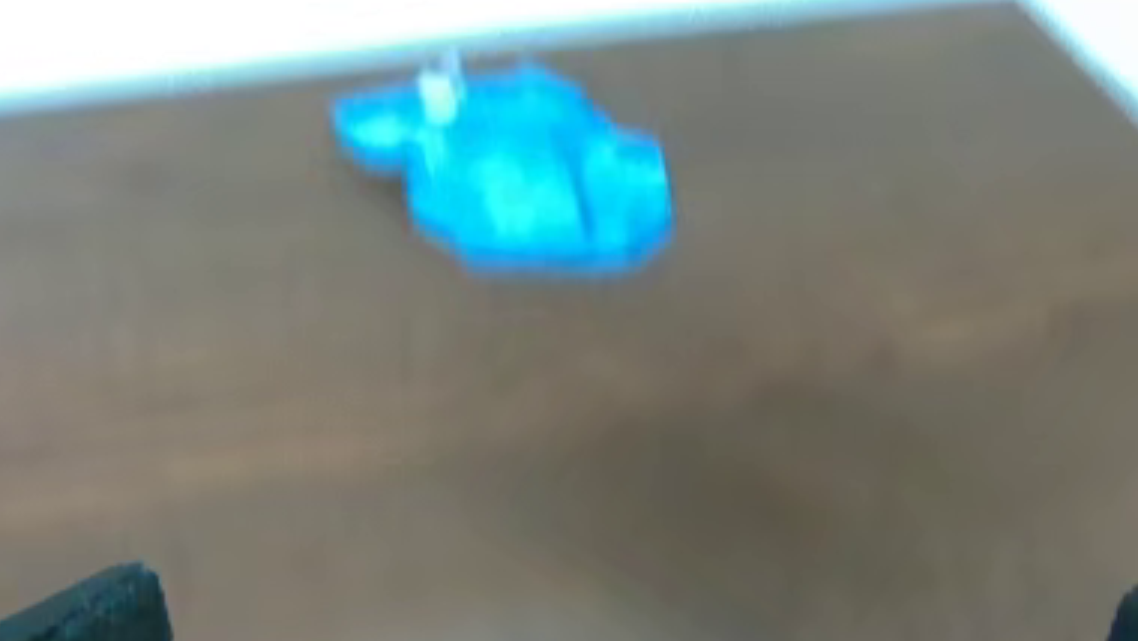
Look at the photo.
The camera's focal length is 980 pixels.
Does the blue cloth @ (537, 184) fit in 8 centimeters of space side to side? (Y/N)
N
